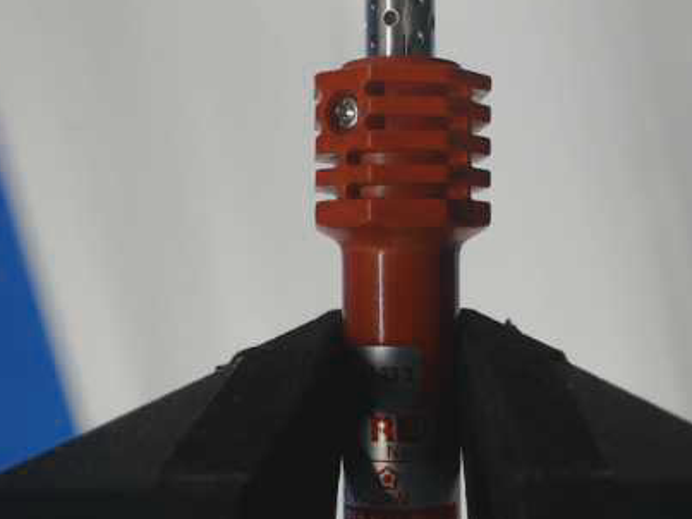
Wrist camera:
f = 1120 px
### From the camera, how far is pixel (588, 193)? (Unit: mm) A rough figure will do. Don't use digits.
two hundred sixty-one millimetres

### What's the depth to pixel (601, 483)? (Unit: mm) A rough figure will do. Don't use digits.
eighty-one millimetres

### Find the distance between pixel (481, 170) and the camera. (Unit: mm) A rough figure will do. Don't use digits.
one hundred fifty-four millimetres

